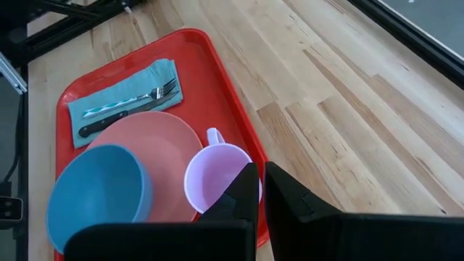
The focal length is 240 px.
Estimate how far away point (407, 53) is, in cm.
38.8
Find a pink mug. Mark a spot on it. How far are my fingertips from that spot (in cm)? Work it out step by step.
Where the fingertips would meet: pixel (260, 172), depth ~ 10.9 cm
Pink mug: pixel (216, 165), depth ~ 32.5 cm
Forward = object depth - fingertip depth = 32.5 - 10.9 = 21.6 cm
Right of the fingertips ~ -3.9 cm
Down from the fingertips ~ 2.8 cm
Distance = sqrt(forward**2 + right**2 + down**2) = sqrt(21.6**2 + (-3.9)**2 + 2.8**2) = 22.1 cm
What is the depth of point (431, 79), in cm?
36.0
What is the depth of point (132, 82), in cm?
48.7
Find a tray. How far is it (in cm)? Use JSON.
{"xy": [210, 108], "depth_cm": 42.5}
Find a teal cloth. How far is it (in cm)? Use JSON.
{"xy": [148, 79], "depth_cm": 48.1}
